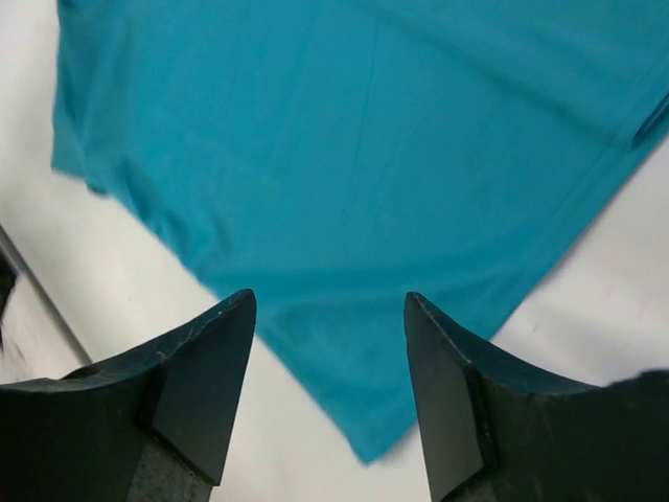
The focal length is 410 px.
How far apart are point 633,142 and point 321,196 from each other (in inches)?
7.48

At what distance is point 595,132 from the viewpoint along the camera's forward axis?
0.21 m

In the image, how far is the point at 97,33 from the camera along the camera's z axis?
17.01 inches

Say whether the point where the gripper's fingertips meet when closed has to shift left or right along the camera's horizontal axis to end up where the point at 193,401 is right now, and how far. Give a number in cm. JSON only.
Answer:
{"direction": "left", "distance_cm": 2.8}

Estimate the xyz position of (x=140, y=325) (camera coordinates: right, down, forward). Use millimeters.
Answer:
(-210, 80, 421)

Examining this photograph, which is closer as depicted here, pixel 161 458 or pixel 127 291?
pixel 161 458

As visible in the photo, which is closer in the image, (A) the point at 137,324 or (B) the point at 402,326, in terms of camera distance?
(B) the point at 402,326

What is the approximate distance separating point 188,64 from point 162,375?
36.3 centimetres

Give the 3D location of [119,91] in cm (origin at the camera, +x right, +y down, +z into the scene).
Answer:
(-23.0, -16.1, 41.6)

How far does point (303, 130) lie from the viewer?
1.008 feet

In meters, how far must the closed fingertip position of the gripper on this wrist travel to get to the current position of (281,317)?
0.18

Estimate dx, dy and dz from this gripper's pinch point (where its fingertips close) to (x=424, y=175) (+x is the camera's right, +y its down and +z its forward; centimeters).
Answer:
(5.8, -6.6, 11.2)

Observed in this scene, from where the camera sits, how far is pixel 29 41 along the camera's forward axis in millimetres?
516

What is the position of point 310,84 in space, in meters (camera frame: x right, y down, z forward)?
(-0.024, -0.121, 0.303)

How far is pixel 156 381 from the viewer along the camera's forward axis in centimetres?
7.5

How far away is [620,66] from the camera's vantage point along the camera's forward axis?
205mm

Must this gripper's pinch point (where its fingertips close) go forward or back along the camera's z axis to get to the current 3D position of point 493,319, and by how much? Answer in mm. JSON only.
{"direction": "forward", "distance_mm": 94}

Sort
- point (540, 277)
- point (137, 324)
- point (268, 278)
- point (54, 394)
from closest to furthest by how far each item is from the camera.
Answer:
point (54, 394)
point (540, 277)
point (268, 278)
point (137, 324)

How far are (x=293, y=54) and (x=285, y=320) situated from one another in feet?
0.67

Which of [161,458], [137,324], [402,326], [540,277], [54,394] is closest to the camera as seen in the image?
[54,394]

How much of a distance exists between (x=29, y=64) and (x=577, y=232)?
64.7 centimetres

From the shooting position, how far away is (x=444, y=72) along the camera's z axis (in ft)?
0.83

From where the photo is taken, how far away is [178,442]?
8.4cm

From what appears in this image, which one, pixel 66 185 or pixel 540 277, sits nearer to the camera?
pixel 540 277

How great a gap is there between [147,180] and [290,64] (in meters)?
0.19

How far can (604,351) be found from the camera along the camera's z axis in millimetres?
217

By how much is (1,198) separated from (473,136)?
0.65 meters
